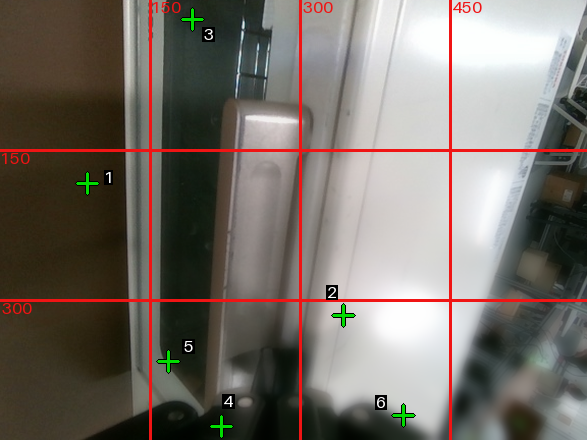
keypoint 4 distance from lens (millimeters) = 95
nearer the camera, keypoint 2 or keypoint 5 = keypoint 2
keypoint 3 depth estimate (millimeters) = 186
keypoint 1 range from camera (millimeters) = 273
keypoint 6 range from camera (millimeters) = 246
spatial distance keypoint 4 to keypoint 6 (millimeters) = 190
